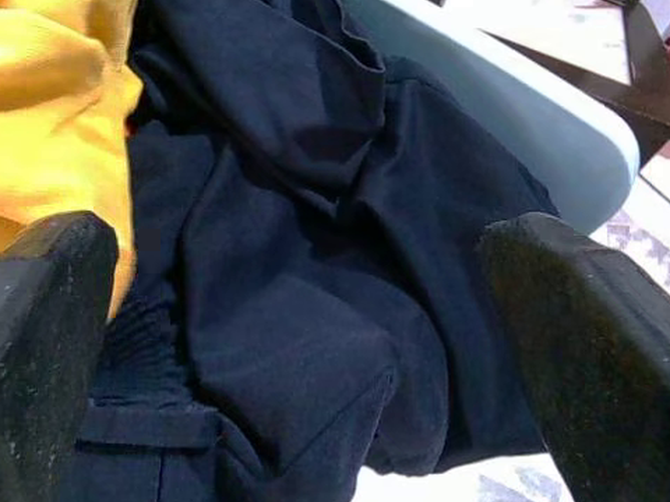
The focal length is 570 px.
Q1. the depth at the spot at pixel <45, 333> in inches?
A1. 2.7in

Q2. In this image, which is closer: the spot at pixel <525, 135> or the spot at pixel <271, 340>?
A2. the spot at pixel <271, 340>

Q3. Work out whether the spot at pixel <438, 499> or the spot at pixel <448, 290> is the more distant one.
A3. the spot at pixel <438, 499>

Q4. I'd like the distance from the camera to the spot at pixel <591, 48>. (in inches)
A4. 33.2in

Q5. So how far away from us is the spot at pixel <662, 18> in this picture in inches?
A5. 42.0in

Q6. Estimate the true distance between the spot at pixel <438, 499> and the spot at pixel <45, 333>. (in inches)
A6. 33.3in

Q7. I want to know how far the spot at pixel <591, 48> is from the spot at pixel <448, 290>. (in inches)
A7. 30.0in

